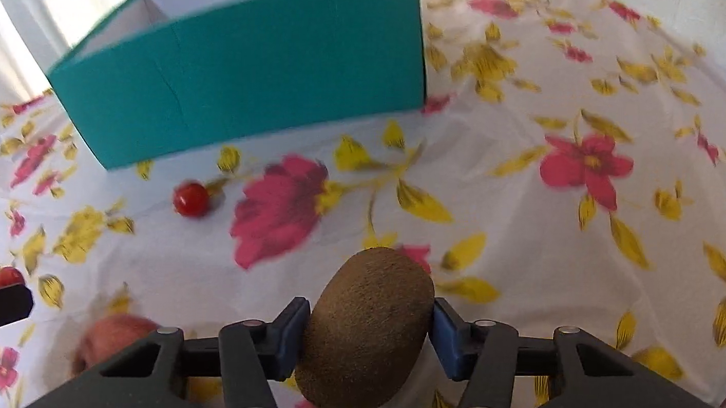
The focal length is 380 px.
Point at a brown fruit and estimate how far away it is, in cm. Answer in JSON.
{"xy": [368, 326], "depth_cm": 11.2}
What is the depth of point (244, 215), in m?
0.231
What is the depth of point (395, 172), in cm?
23.7
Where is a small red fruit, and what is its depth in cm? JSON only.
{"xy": [191, 199], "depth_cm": 22.6}
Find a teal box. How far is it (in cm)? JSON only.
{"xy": [297, 32], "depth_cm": 21.7}
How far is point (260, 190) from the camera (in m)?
0.242
